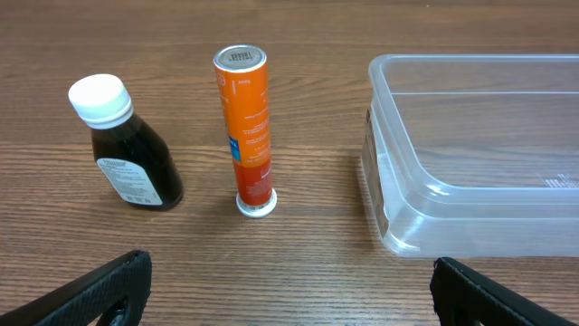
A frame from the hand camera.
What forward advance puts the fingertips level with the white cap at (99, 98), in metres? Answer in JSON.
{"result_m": 0.096}
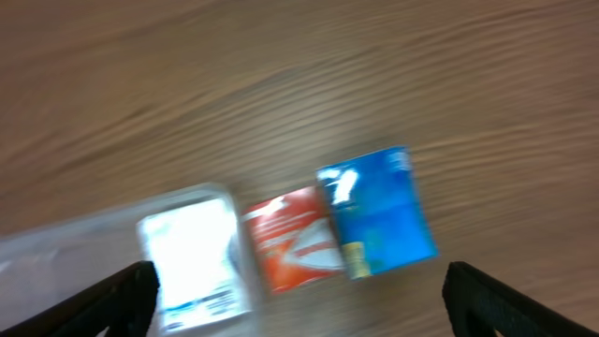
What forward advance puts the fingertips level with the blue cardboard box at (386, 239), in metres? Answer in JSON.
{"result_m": 0.162}
